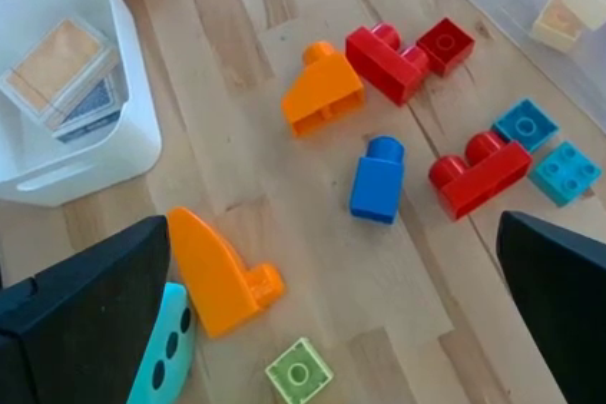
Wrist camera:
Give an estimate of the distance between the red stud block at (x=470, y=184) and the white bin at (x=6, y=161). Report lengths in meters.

0.366 meters.

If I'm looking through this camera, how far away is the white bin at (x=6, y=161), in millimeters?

385 millimeters.

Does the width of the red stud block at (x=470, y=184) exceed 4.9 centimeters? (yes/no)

No.

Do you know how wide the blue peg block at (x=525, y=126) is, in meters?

0.032 meters.

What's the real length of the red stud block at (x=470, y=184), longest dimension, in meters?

0.064 meters.

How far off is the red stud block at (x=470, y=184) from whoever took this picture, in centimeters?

31.4 centimeters.

